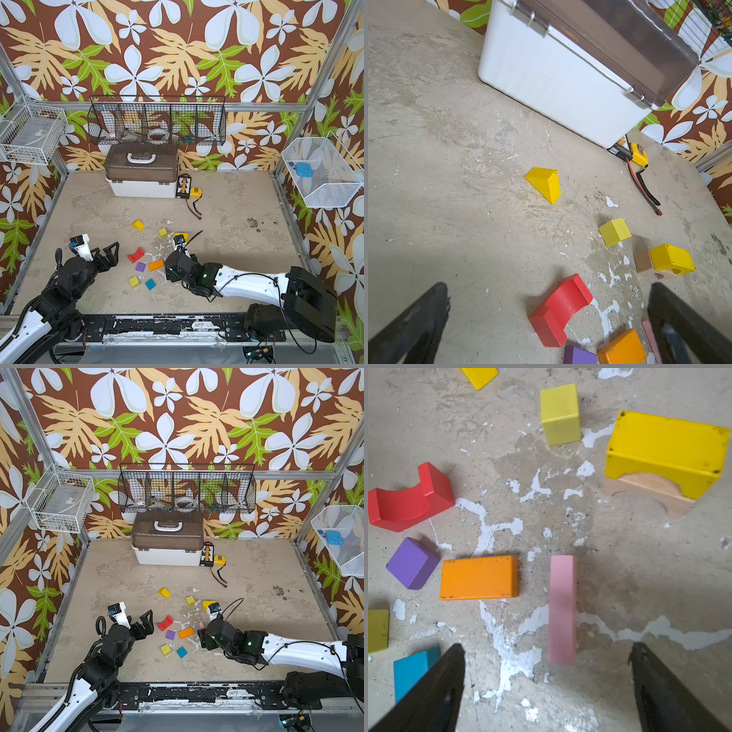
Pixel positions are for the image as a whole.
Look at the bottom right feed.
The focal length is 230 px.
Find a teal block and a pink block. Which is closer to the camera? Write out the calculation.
Teal block: pixel (413, 671), depth: about 16.4 cm
Pink block: pixel (562, 606), depth: about 14.2 cm
Compare the depths: 14.2 < 16.4
Answer: pink block
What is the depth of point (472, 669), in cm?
17.1
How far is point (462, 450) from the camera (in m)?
0.225
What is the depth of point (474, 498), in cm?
20.9
